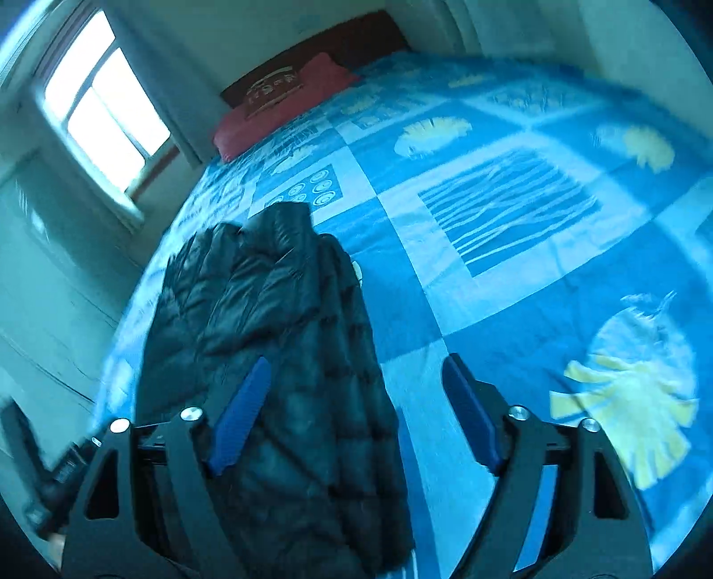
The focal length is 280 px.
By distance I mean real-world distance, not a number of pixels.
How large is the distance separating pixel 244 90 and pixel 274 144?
3.006 feet

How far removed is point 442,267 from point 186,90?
1.928 meters

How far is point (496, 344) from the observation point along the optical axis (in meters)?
0.167

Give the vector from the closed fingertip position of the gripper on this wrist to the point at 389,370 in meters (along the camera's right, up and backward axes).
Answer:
(0.024, -0.022, -0.066)

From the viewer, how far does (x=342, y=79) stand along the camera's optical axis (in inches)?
43.63

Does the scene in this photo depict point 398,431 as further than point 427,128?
No

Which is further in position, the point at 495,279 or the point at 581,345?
the point at 495,279

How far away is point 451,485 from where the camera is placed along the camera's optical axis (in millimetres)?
127

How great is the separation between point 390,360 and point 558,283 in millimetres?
145

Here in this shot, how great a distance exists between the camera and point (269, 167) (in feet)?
2.251

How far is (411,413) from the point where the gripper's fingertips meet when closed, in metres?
0.070

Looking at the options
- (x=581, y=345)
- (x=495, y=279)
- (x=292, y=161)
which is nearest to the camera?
(x=581, y=345)

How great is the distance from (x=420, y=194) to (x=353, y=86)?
3.640ft

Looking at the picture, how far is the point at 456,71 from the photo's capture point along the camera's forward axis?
0.600 metres

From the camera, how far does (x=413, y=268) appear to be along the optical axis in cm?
24.2

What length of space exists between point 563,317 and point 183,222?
109.3 cm

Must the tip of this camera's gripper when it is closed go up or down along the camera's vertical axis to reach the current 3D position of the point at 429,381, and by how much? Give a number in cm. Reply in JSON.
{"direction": "down", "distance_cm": 2.6}

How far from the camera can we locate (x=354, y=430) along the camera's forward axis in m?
0.148

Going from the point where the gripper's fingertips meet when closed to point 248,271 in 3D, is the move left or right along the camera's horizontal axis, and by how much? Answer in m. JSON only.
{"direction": "left", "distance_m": 0.091}

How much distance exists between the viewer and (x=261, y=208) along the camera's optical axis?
0.511 metres

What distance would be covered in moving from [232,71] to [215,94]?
0.183 m

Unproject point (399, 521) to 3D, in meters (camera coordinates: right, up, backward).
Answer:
(0.025, -0.135, -0.118)

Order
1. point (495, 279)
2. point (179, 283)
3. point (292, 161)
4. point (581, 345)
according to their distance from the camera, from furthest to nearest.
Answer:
point (292, 161) > point (179, 283) > point (495, 279) > point (581, 345)

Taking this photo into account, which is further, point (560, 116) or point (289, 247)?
point (560, 116)

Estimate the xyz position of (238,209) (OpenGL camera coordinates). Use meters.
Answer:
(-0.272, 0.187, -0.579)

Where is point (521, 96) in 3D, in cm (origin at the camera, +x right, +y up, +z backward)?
(31.8, 37.2, -35.7)

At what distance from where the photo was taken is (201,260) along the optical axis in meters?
0.253
